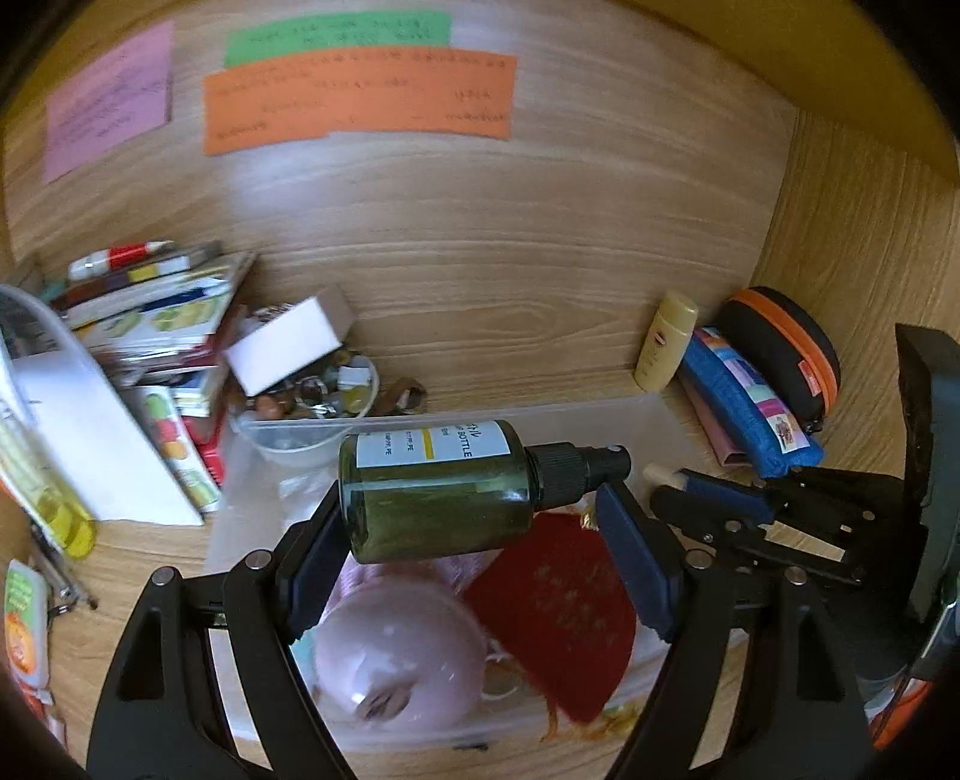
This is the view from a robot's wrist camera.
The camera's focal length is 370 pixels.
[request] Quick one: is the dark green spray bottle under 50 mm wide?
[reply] Yes
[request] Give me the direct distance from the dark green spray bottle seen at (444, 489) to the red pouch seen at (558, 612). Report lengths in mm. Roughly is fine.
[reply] Around 67 mm
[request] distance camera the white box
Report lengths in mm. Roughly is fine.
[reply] Around 192 mm
